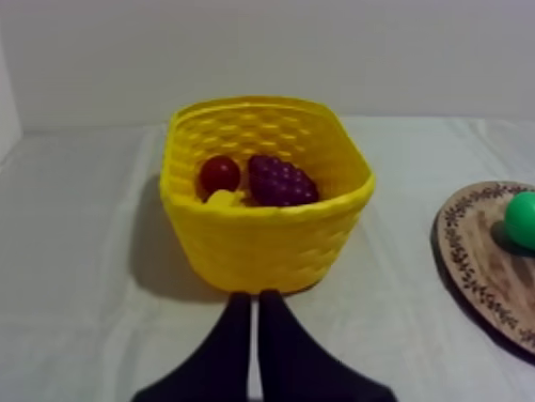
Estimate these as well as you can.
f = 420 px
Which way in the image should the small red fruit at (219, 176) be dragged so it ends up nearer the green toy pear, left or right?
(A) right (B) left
A
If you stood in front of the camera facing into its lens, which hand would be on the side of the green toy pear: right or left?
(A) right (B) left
B
